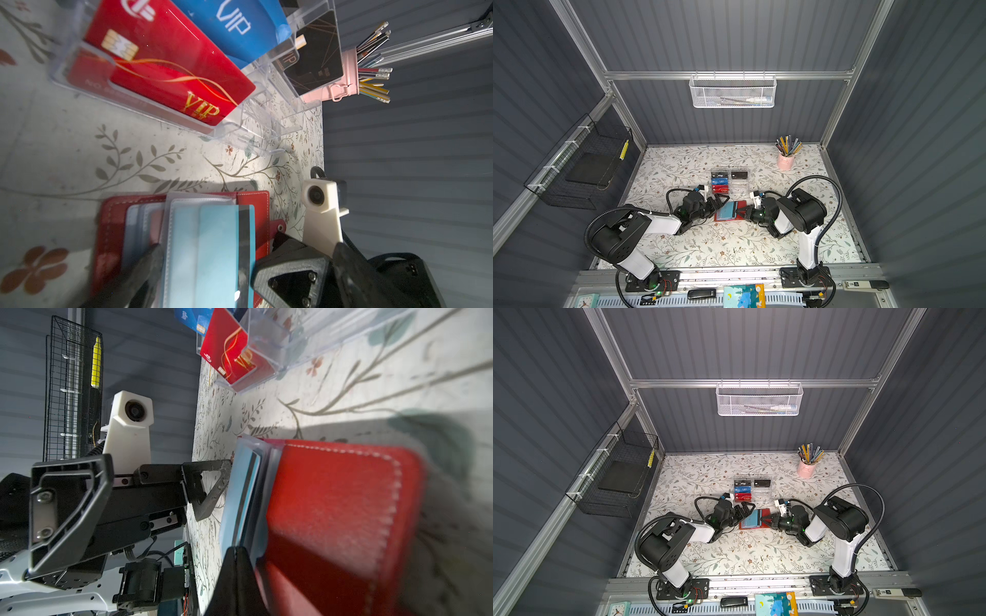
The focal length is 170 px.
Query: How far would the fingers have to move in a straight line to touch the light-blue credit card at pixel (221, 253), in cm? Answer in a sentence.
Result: The straight-line distance between the gripper tips and the light-blue credit card at pixel (221, 253) is 3.5 centimetres.
